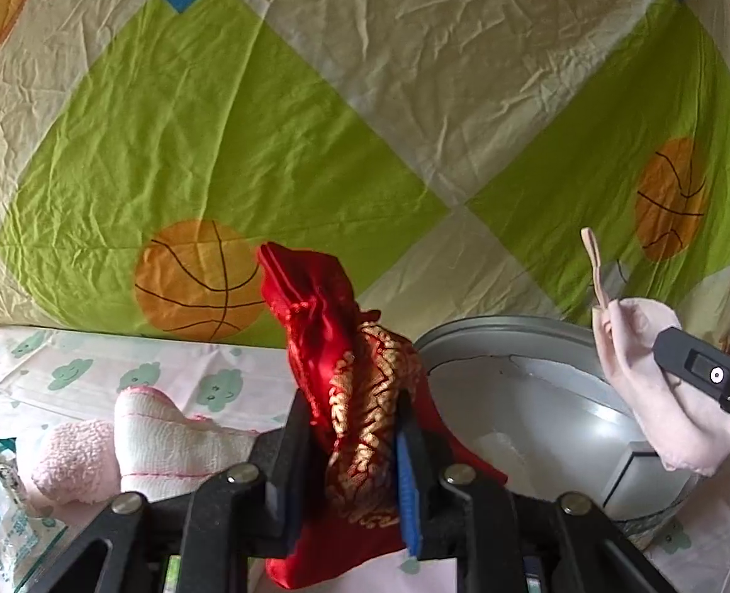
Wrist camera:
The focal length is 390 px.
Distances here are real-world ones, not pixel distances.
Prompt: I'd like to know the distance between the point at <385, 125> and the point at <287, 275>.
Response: 8.9 inches

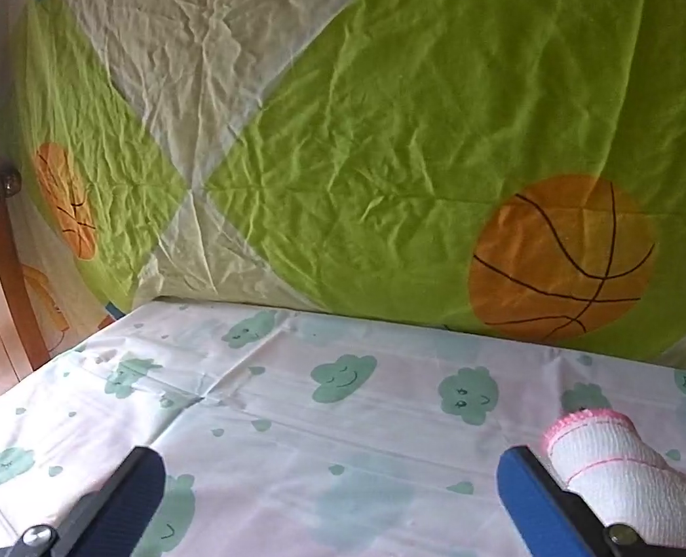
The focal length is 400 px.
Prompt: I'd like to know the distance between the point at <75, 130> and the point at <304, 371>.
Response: 15.4 inches

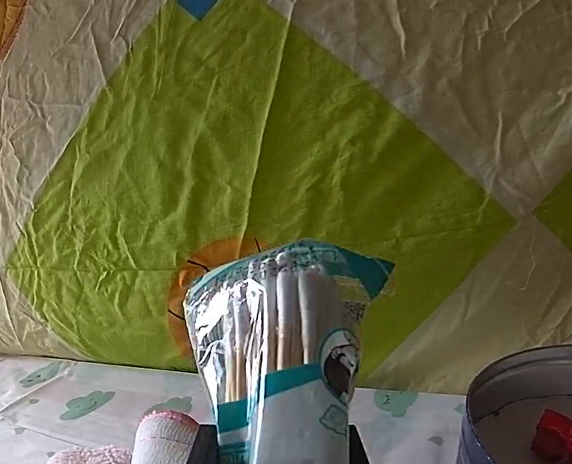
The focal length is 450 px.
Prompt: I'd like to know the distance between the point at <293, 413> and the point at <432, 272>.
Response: 11.3 inches

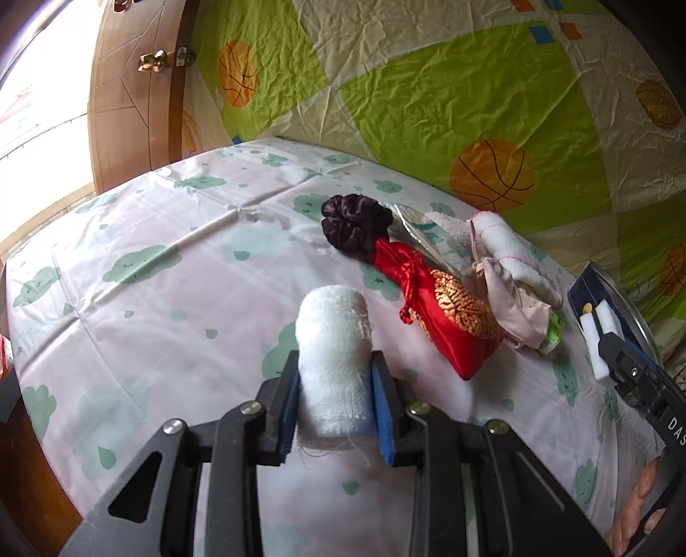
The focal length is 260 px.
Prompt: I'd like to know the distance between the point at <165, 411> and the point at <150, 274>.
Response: 4.3 inches

